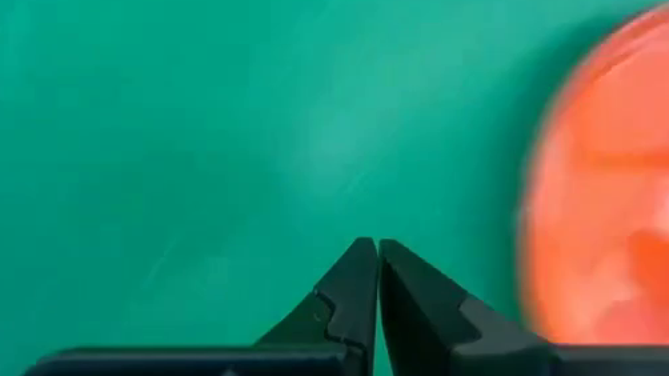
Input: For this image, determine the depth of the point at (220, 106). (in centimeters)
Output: Roughly 19.5 centimeters.
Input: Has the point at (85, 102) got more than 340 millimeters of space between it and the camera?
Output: No.
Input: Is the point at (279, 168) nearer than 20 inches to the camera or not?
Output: Yes.
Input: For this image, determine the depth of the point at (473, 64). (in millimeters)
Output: Roughly 236 millimeters.
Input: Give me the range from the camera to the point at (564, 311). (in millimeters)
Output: Roughly 260 millimeters.
